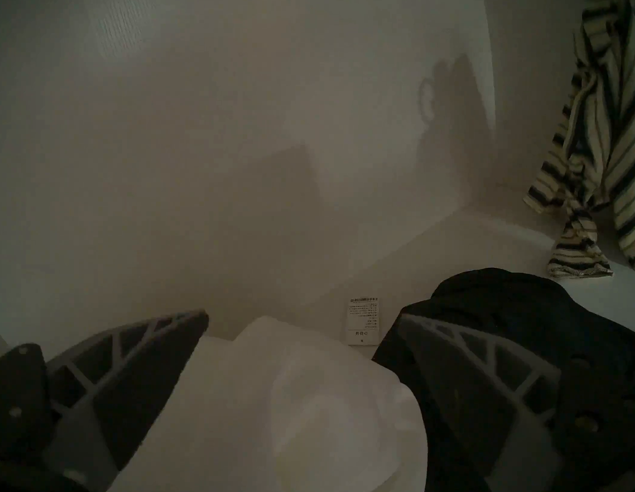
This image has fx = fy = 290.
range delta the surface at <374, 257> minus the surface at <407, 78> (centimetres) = 10.8
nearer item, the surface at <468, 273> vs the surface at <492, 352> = surface at <492, 352>
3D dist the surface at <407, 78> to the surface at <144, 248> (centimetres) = 47.8
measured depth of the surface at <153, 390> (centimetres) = 7.8
